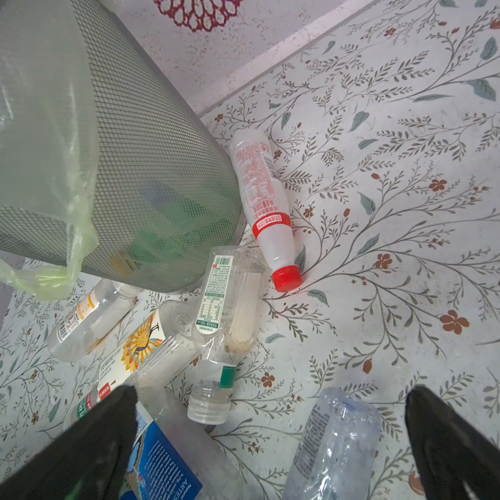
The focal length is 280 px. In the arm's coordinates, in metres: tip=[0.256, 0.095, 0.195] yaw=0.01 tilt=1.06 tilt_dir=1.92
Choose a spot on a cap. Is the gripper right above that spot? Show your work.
Cap: pixel (288, 280)
Going straight down, the gripper lands at: (381, 403)
Gap right in the picture ≈ -0.068 m
Gap up in the picture ≈ 0.107 m
Picture right, in the arm's axes = (cos(yaw), sin(yaw)) = (cos(0.01), sin(0.01)) = (1.000, 0.010)
Picture up, in the arm's axes = (-sin(yaw), cos(yaw)) = (-0.010, 1.000)
Move = gap right · picture right + gap up · picture up = -0.068 · (1.000, 0.010) + 0.107 · (-0.010, 1.000) = (-0.069, 0.106) m
Target = tip + move = (0.256, 0.095) + (-0.069, 0.106) = (0.187, 0.201) m
Distance to move = √((-0.069)² + 0.106²) = 0.126 m
Lined up (within 0.02 m)? 0.126 ≥ 0.02, so no
